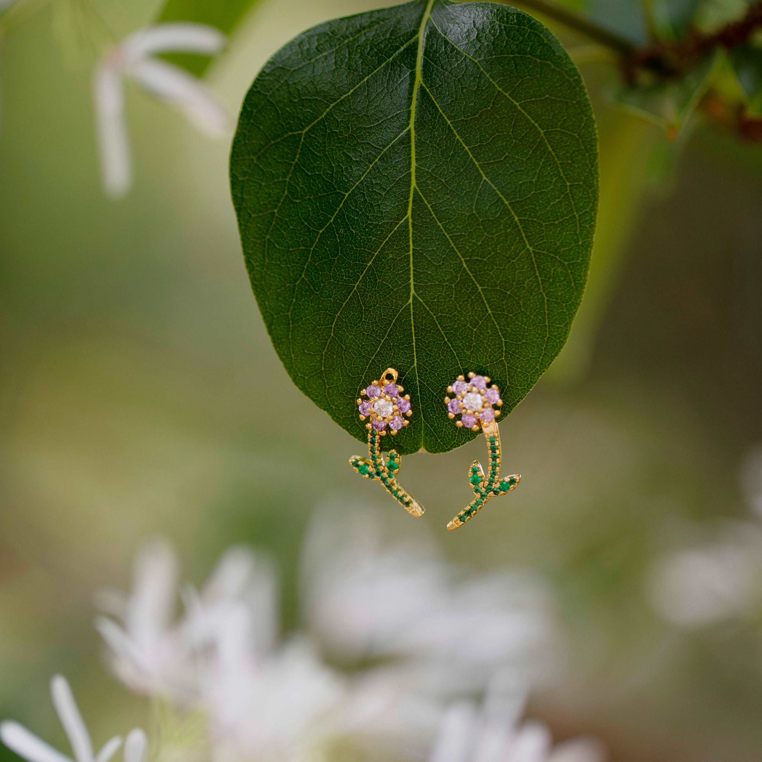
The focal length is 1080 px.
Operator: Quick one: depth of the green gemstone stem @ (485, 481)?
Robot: It's about 16.0 cm away.
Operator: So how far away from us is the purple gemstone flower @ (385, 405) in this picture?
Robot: Estimated at 14.0 cm.
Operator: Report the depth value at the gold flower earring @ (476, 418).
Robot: I'd estimate 13.8 cm.
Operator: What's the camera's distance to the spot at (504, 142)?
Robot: The camera is 13.5 cm from the spot at (504, 142).
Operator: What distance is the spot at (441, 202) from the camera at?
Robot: 13.6 cm.
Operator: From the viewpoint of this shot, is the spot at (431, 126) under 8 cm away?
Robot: no
